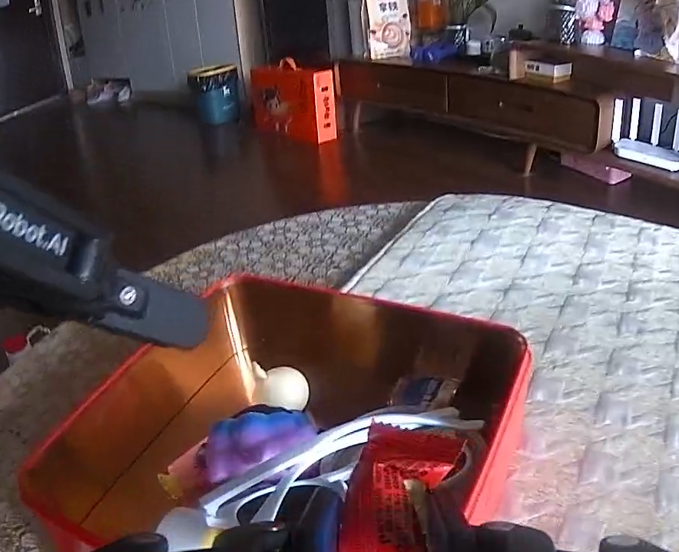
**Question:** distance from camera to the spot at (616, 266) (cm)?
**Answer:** Roughly 42.1 centimeters

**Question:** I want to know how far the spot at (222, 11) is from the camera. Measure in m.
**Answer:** Roughly 2.732 meters

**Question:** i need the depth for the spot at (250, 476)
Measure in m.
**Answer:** Roughly 0.201 meters

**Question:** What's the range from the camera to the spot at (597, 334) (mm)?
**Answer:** Roughly 353 millimeters

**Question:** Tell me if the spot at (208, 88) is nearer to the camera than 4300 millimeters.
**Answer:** Yes

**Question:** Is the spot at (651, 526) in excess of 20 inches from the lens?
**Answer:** No

